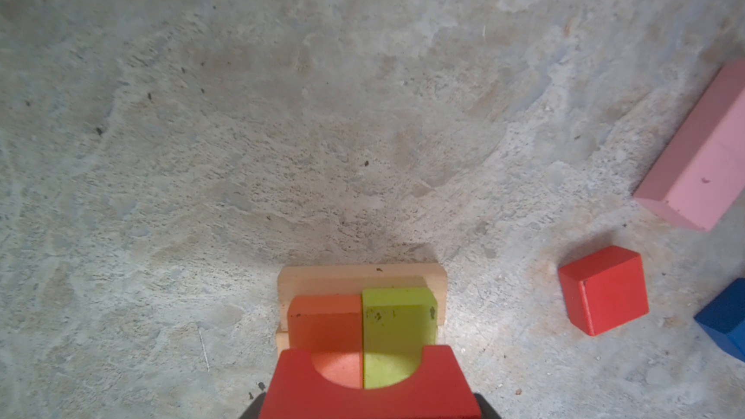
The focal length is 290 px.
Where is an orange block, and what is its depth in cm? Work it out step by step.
Pixel: (324, 317)
Edge pixels: (288, 341), (362, 341)
Apparent size = 362 - 288 = 74 px
Actual size: about 2.8 cm
Distance from the camera = focal length * actual size / apparent size = 290 * 2.8 / 74 = 11.0 cm
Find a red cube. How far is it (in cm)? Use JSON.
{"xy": [604, 281], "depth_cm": 13.2}
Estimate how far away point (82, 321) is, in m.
0.14
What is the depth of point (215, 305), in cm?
13.9
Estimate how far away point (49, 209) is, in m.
0.12
